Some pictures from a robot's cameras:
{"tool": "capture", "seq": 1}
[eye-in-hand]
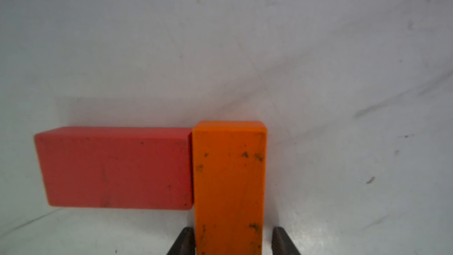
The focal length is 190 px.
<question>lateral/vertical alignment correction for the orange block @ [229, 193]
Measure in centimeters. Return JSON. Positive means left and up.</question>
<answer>{"left_cm": 0.0, "up_cm": 3.4}</answer>
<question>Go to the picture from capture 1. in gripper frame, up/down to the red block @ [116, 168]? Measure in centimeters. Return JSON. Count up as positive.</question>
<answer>{"up_cm": 4.4}</answer>
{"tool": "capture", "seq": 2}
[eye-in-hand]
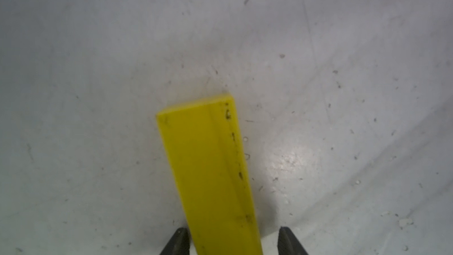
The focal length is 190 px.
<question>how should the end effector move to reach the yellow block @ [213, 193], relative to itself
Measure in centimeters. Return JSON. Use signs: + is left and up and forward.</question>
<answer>{"left_cm": 0.7, "up_cm": 3.2, "forward_cm": -0.5}</answer>
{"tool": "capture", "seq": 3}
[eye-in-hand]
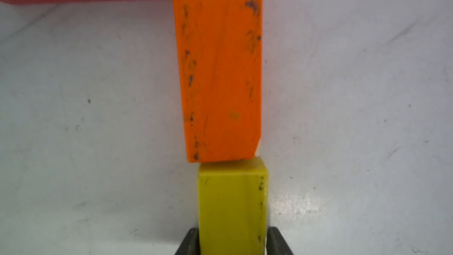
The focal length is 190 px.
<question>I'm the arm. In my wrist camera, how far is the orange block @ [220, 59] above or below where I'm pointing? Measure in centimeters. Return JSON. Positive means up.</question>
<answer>{"up_cm": 7.9}</answer>
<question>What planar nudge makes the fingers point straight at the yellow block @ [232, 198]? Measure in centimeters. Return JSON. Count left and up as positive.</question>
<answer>{"left_cm": -0.1, "up_cm": 3.2}</answer>
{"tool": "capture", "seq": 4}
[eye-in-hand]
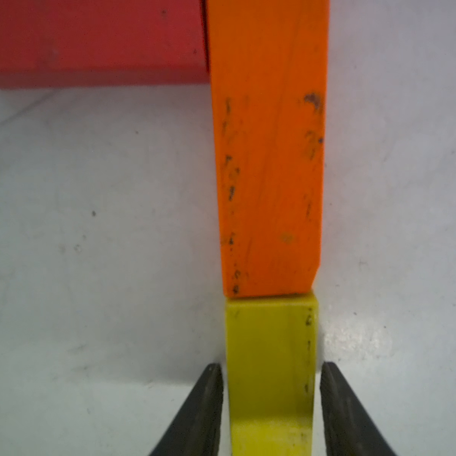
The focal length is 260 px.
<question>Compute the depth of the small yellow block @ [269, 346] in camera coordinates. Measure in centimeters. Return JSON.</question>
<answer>{"estimate_cm": 7.6}</answer>
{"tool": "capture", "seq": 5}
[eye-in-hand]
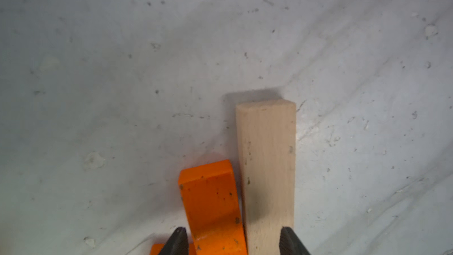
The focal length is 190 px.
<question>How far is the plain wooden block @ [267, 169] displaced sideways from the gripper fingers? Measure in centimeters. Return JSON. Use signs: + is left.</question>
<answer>{"left_cm": -2.0}</answer>
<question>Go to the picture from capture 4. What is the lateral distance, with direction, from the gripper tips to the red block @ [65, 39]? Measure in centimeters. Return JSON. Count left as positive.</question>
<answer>{"left_cm": 4.2}</answer>
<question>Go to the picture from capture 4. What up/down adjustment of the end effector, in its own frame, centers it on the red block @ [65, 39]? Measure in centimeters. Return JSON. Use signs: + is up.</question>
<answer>{"up_cm": 9.7}</answer>
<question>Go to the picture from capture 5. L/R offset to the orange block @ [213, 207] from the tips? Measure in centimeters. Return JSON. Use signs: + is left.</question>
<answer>{"left_cm": 0.9}</answer>
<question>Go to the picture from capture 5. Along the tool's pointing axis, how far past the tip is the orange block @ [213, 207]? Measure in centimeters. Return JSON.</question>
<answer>{"estimate_cm": 1.2}</answer>
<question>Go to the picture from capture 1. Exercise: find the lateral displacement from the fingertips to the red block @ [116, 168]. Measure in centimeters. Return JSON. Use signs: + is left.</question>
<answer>{"left_cm": 4.2}</answer>
